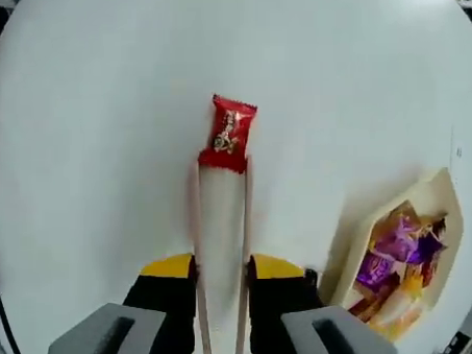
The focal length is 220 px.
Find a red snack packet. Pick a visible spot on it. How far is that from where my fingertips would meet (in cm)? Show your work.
Where the fingertips would meet: at (242, 241), depth: about 12.8 cm
Red snack packet: at (227, 142), depth: about 13.1 cm
Forward = object depth - fingertip depth = 13.1 - 12.8 = 0.3 cm
Right of the fingertips: about -0.9 cm
Down from the fingertips: about -6.1 cm
Distance = sqrt(forward^2 + right^2 + down^2) = sqrt(0.3^2 + (-0.9)^2 + (-6.1)^2) = 6.2 cm
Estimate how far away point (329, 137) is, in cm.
14.5
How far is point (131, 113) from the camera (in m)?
0.14
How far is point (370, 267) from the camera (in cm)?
12.4
